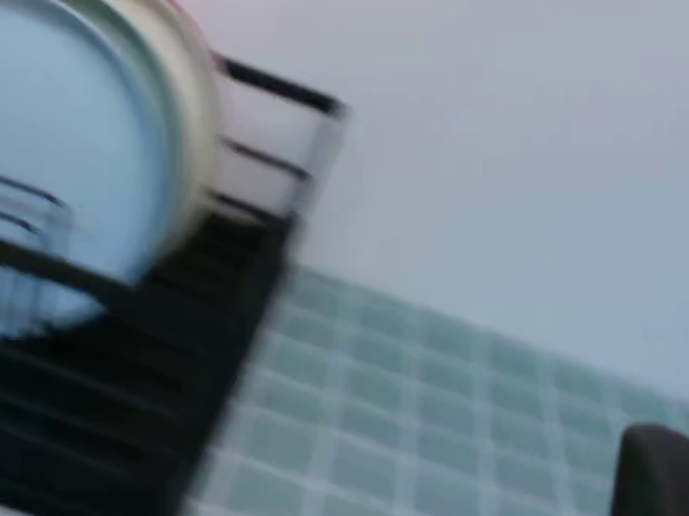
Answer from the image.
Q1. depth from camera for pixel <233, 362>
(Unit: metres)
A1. 0.521 m

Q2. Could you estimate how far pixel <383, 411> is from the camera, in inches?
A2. 22.2 in

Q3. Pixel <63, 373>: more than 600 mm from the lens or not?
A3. no

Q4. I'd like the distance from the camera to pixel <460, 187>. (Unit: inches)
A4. 24.6 in

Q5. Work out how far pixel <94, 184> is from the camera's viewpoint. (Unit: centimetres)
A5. 44.0 cm

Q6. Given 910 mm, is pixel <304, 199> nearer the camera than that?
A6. yes

